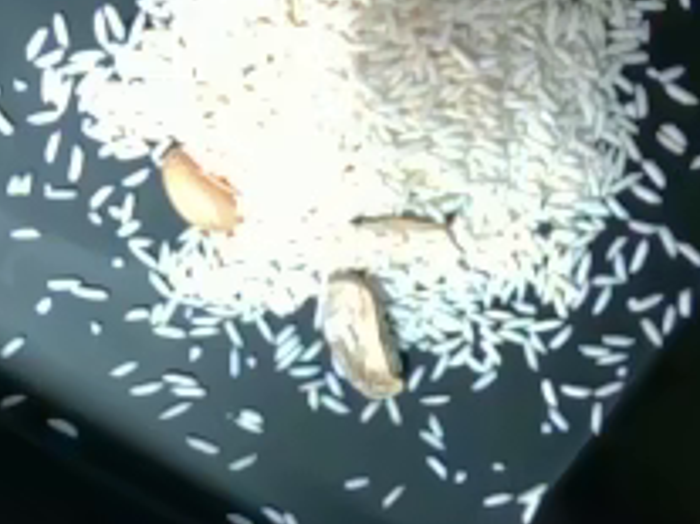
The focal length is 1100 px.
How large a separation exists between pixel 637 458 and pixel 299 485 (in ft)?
0.23

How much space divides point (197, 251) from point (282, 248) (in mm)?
17

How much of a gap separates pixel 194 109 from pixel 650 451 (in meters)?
0.11

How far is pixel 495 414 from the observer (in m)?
0.23

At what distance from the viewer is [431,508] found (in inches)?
9.35

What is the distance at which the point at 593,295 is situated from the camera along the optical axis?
0.23 m

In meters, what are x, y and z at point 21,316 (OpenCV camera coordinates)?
(-0.067, 0.011, 0.222)

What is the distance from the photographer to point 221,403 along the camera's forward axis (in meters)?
0.23

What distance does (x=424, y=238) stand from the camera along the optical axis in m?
0.22

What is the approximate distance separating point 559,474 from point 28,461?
113 mm

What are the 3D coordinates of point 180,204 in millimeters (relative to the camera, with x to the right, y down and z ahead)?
(-33, -11, 215)

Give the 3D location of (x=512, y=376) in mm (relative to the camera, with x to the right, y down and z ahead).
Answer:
(34, 24, 230)

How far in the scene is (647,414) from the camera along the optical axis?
9.04 inches

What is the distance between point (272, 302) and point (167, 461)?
42mm

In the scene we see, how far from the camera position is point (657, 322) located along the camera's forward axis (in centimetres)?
22.9

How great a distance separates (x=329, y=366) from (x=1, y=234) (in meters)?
0.07

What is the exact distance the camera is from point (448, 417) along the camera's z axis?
232 mm

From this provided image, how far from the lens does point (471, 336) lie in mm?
227
